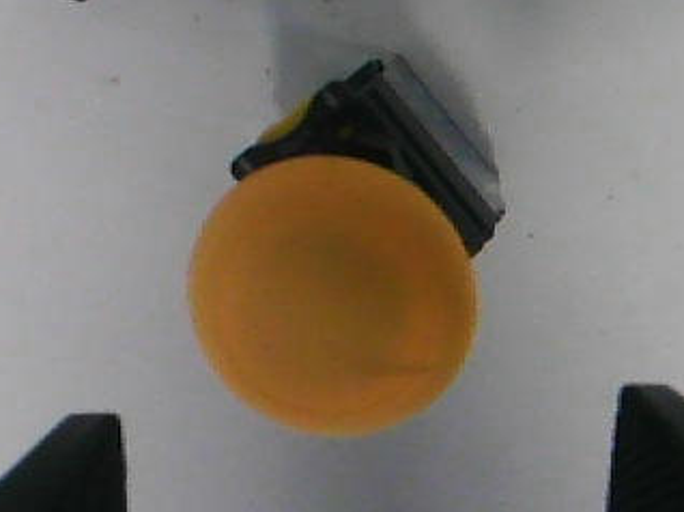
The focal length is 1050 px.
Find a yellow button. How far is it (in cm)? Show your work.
Location: (332, 274)
Opposite edges: (230, 193), (435, 398)
Size in the image = √((435 - 230)² + (398 - 193)²) = 290 px
Actual size ≈ 3.8 cm
Depth = focal length × actual size / size in the image = 1050 × 3.8 / 290 = 13.8 cm
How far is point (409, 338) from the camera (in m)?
0.14
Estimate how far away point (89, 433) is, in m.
0.11
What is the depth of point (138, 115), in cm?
21.2
